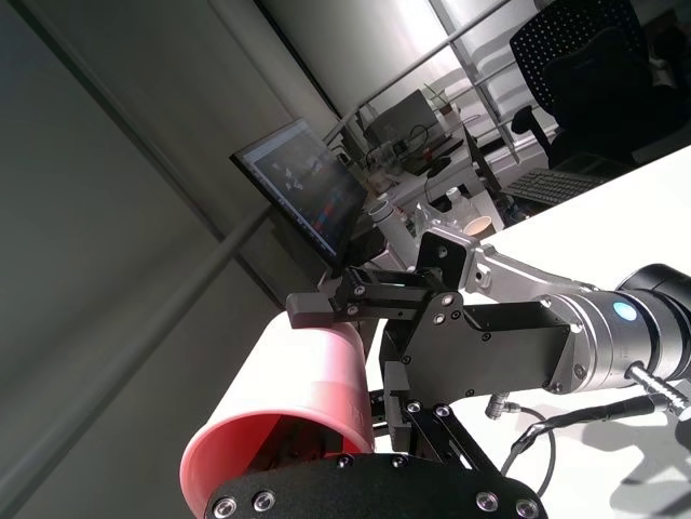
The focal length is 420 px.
> Depth to pixel (367, 79), please. I need it in feet.
Estimated at 9.4 feet.
> So how much further back is pixel (42, 319) than the cup @ (298, 407), then in feet?
Estimated 2.3 feet.
> Could you estimate how far the monitor @ (302, 195) is from the camera in feet?
About 3.8 feet from the camera.
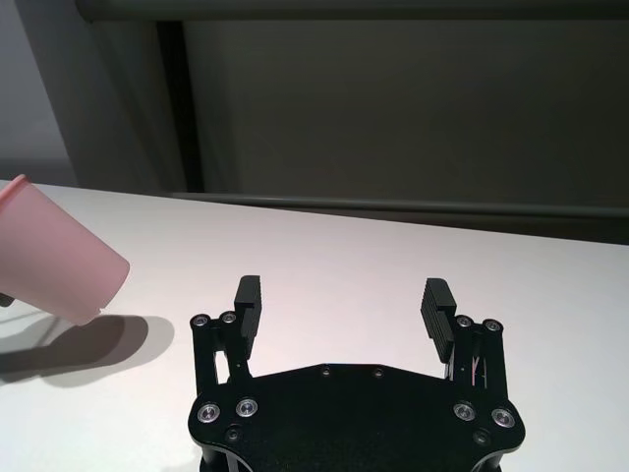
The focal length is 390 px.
> Depth to pixel (513, 315), please. I need it in feet.
Estimated at 1.0 feet.
> So how much further back is pixel (523, 70) than pixel (133, 229), then in feet?
Estimated 1.2 feet.
> Could you estimate how far the cup @ (48, 262) is from the camera in feet?
About 0.7 feet from the camera.
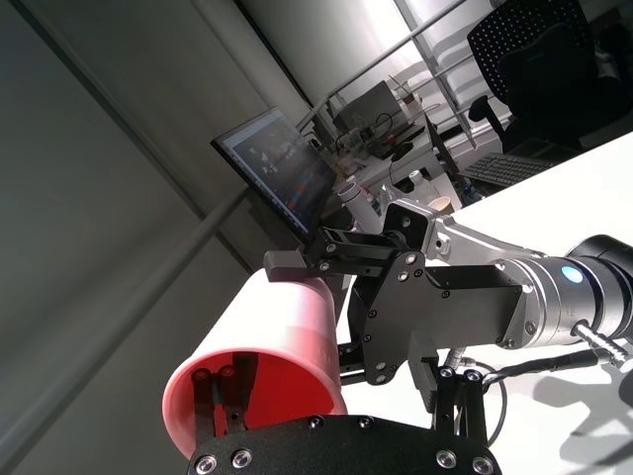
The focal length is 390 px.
> Depth to the office chair @ (539, 70), please. I need it in feet.
Estimated at 5.5 feet.
> So how much further back is the monitor @ (281, 178) than pixel (472, 332), then in feet?
Estimated 3.1 feet.
> Could you estimate how far pixel (519, 358) is from the camera in feet?
About 1.3 feet from the camera.
